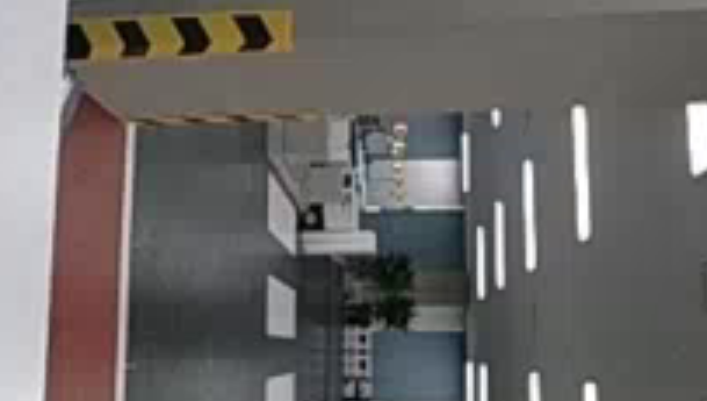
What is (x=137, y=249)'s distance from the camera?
329.6cm

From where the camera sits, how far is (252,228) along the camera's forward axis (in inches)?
240.76

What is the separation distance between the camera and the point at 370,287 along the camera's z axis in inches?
497.51

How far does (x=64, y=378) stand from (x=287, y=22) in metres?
1.419

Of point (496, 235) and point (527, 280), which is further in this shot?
point (496, 235)

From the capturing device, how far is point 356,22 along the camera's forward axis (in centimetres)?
223.3

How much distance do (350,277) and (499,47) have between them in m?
10.502

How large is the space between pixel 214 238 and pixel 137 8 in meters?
2.606

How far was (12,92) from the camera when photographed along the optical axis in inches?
21.48

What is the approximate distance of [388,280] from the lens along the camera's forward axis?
12.660 meters

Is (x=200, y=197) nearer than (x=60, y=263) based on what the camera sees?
No

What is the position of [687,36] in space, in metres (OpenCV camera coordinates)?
(0.957, -0.470, 2.343)

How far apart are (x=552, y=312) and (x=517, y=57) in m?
5.912

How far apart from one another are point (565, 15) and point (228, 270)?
346.6 cm

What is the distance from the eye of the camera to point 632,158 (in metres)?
5.418

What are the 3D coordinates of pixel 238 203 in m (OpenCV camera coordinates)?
(-0.870, 0.029, 5.588)

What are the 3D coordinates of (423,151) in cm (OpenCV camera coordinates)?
(107.1, -77.2, 1251.8)

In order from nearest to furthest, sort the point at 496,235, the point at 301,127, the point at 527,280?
the point at 301,127
the point at 527,280
the point at 496,235

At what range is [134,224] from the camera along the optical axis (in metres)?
3.269

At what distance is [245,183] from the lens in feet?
19.066

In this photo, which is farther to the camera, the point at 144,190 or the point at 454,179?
the point at 454,179

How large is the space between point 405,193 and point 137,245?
30.466 ft

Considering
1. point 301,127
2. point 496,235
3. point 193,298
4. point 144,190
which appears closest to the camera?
point 144,190
